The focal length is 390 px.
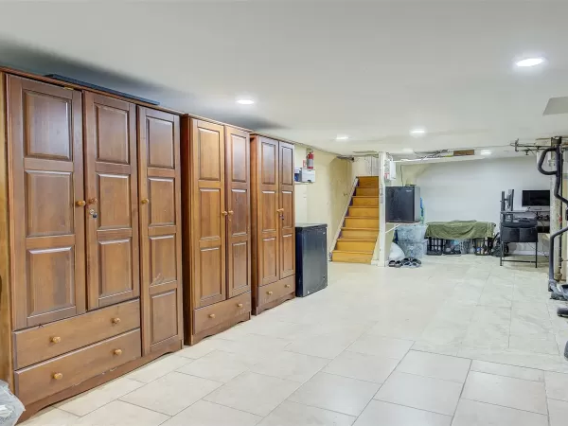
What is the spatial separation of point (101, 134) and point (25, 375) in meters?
1.54

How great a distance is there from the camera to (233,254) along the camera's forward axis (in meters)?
3.99

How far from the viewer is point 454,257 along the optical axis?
8502 millimetres

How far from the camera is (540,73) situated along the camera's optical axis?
114 inches

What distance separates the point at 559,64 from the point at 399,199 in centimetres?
482

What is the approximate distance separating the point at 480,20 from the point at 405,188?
18.1ft

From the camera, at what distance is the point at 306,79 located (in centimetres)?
313

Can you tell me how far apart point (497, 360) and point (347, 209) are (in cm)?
597

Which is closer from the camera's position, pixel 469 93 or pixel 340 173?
pixel 469 93

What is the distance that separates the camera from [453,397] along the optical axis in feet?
8.11

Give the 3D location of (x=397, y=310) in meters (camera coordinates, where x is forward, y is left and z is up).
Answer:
(4.49, -1.32, -1.14)

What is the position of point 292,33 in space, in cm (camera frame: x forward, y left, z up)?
(225, -5, 103)

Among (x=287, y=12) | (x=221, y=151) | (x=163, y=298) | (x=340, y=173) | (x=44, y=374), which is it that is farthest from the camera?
(x=340, y=173)

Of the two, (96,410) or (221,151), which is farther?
(221,151)

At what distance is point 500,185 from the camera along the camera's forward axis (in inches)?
362

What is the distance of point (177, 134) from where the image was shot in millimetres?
3390

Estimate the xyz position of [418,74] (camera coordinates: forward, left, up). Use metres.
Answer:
(2.95, -1.03, 1.06)

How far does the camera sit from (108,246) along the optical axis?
2.81 meters

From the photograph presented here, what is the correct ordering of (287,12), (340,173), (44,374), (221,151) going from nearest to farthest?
(287,12)
(44,374)
(221,151)
(340,173)

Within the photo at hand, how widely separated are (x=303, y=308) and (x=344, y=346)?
1.31m

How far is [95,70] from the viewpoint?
2.96 meters

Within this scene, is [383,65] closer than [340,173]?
Yes

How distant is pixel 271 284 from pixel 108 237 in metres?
2.23
